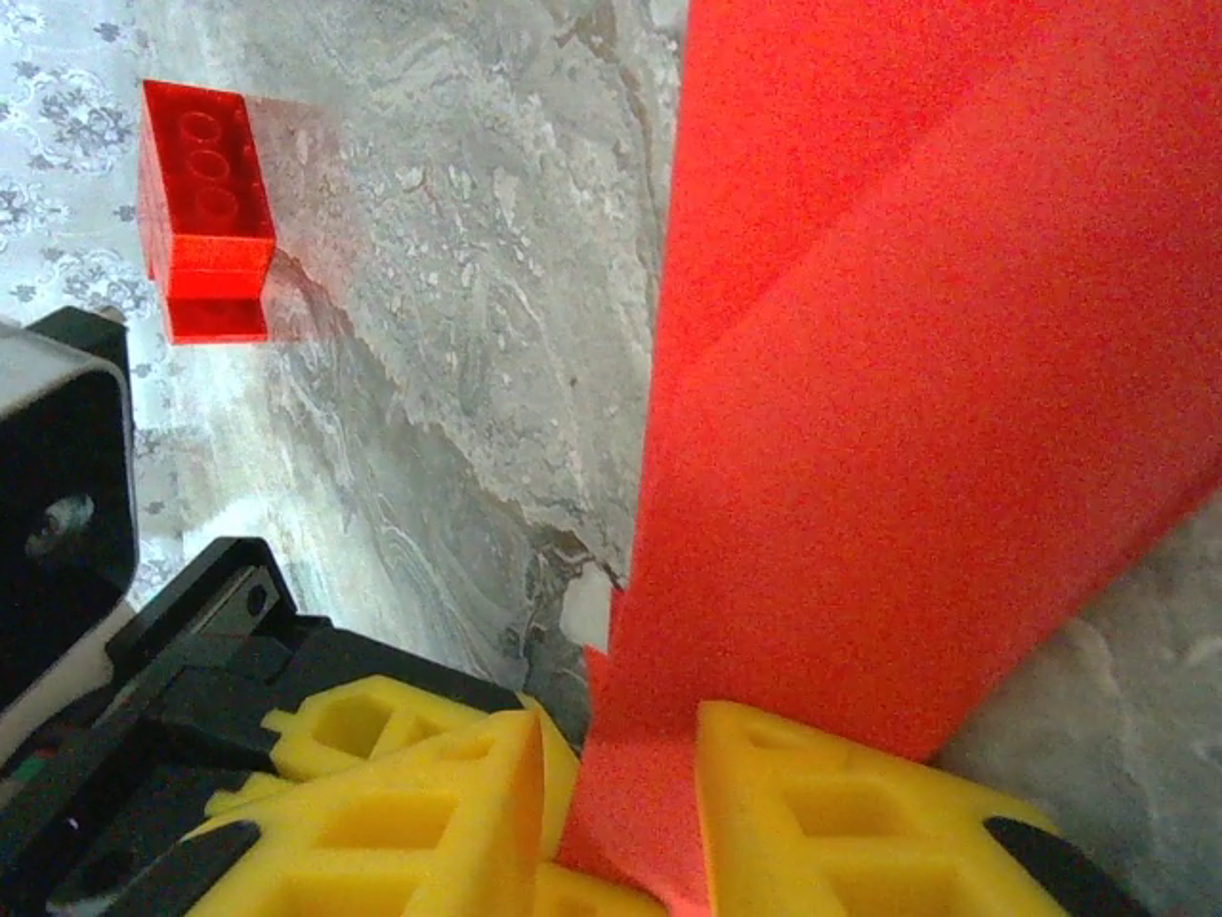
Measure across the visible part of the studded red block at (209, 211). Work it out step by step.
Physical size ~ 9.1 cm
Edges: (203, 88), (216, 341)
Size in pixels = sqrt((216 - 203)**2 + (341 - 88)**2) = 253 px
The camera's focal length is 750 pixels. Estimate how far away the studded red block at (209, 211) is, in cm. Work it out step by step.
Distance from the camera = focal length * physical size / size in pixels = 750 * 9.1 / 253 = 27.0 cm
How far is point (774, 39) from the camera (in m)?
0.070
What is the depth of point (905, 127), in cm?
6.1
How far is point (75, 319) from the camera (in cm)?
9.9
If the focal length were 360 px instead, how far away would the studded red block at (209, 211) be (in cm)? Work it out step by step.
Distance from the camera = focal length * physical size / size in pixels = 360 * 9.1 / 253 = 12.9 cm
